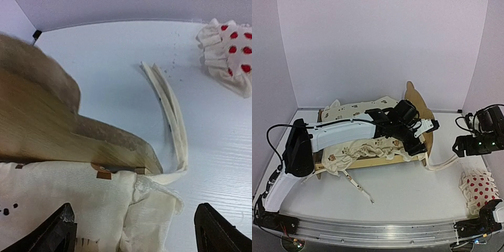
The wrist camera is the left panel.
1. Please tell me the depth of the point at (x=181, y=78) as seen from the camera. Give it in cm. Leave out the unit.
29.4
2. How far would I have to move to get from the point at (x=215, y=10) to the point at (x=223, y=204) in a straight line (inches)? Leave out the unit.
15.9
